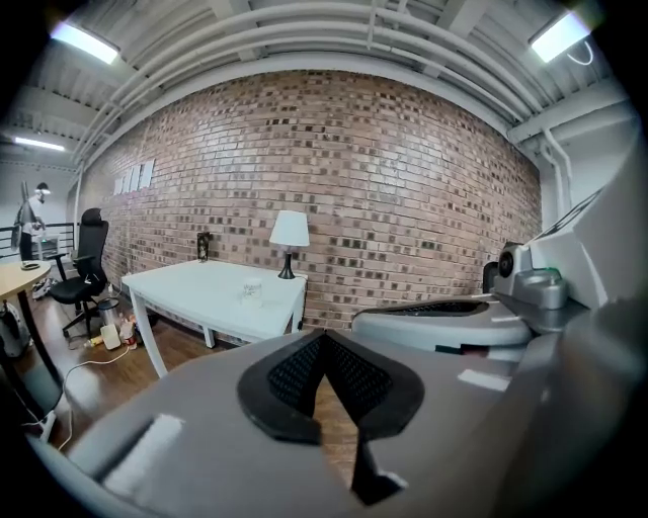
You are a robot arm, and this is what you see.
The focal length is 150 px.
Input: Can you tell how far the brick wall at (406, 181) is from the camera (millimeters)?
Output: 887 mm
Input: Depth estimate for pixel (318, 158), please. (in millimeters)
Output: 879 mm
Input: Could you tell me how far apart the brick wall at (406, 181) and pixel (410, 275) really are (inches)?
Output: 25.2 in
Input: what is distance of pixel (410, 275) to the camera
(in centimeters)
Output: 96.2 cm
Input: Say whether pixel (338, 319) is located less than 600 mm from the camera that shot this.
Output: no
